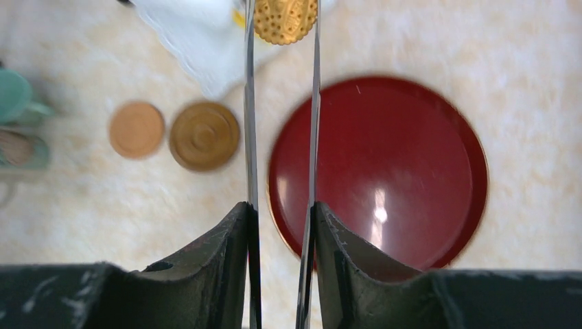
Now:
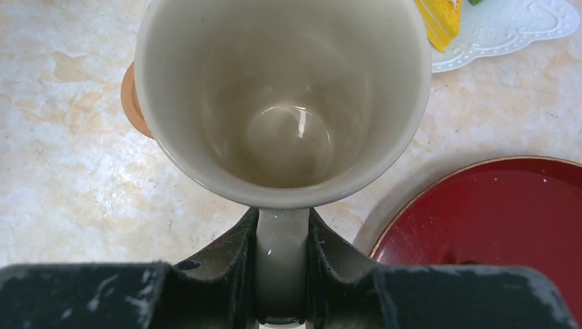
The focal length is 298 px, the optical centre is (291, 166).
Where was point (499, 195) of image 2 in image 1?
[335, 109]
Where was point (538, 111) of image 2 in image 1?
[342, 51]
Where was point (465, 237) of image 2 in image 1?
[324, 140]
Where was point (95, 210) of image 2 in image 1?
[122, 209]
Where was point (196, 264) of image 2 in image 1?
on the gripper
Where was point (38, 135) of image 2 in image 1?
[78, 183]
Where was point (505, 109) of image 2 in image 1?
[322, 58]
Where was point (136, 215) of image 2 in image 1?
[144, 203]
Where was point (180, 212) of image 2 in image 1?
[166, 191]
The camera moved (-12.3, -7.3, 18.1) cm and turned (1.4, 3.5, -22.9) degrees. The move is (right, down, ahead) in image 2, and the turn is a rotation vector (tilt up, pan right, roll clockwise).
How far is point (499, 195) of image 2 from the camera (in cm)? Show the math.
Same point in image 1: (335, 109)
Lens distortion: small
Corrected for the turn = (335, 109) rotated by (-1.4, -3.5, 22.9) degrees = (334, 135)
Disparity in x = 334 − 499 = -165 px
Pixels from centre = 334 − 291 = 43 px
Depth = (focal length × move right − pixels from centre × move ahead) / disparity = (298 × (-12.3) − 43 × 18.1) / (-165) = (-3665.4 − 778.3) / (-165) = -4443.7 / (-165) = 26.9 cm
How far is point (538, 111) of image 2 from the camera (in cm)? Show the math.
Same point in image 1: (342, 51)
Lens distortion: small
Corrected for the turn = (342, 51) rotated by (-1.4, -3.5, 22.9) degrees = (362, 85)
Disparity in x = 362 − 538 = -176 px
Pixels from centre = 362 − 291 = 71 px
Depth = (focal length × move right − pixels from centre × move ahead) / disparity = (298 × (-12.3) − 71 × 18.1) / (-176) = (-3665.4 − 1285.1) / (-176) = -4950.5 / (-176) = 28.1 cm
